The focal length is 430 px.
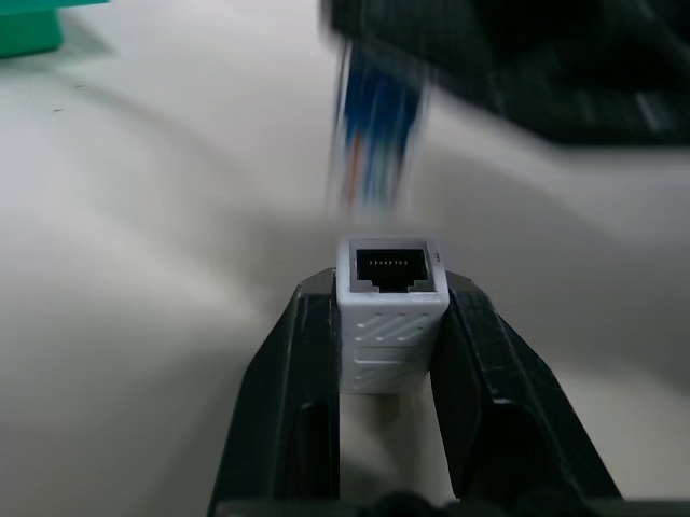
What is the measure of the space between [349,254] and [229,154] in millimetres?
86

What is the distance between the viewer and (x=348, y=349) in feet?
0.27

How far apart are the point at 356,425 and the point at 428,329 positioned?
2.8 cm

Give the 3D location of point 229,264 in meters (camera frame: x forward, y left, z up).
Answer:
(0.117, 0.031, -0.001)

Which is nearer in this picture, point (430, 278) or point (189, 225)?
point (430, 278)

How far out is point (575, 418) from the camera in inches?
2.39

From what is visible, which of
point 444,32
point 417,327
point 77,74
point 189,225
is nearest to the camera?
point 444,32

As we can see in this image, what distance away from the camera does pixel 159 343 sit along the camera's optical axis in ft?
0.32

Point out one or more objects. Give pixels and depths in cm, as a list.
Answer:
- white coupler [390,324]: 8.0 cm

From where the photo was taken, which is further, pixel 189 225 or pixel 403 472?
pixel 189 225

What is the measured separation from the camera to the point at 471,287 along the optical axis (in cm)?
8.2

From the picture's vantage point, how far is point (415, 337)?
0.08 metres

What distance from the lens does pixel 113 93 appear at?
0.17m

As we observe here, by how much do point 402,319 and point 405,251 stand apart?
0.56 inches

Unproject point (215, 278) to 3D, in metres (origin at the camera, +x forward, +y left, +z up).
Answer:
(0.113, 0.034, -0.005)

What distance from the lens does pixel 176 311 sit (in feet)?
0.34

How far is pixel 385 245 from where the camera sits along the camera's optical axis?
0.278 ft

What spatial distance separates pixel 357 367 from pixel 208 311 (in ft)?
0.14
